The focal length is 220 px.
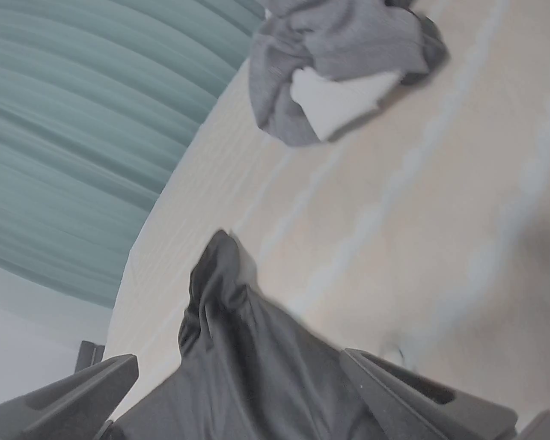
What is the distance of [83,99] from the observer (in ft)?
3.070

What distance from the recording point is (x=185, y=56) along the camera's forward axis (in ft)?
3.445

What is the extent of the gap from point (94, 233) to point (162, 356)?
1.713m

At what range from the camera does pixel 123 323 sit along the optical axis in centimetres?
61.5

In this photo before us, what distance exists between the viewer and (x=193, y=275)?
257 millimetres

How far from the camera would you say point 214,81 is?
1.185 meters

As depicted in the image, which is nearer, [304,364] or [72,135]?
[304,364]

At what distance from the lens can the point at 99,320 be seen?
1752 millimetres

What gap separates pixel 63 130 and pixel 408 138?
1709 millimetres

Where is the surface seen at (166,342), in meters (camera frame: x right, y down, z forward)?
(-0.177, 0.204, 0.305)

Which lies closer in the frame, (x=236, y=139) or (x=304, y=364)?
(x=304, y=364)

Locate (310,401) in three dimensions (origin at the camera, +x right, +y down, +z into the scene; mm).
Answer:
(27, 110, 112)

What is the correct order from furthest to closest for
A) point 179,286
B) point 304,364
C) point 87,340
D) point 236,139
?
point 87,340, point 236,139, point 179,286, point 304,364

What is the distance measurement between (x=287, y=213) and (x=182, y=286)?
0.242 meters

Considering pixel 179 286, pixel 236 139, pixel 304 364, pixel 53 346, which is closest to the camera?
pixel 304 364

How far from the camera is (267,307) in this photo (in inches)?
7.00

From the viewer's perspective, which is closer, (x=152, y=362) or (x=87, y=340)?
(x=152, y=362)

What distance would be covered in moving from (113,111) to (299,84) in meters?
1.382

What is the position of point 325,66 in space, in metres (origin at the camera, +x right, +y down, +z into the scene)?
(0.048, -0.134, 0.177)

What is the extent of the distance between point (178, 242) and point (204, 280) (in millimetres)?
278

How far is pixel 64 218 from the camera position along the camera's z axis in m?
1.259

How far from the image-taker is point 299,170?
247 mm

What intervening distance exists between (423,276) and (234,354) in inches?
5.99
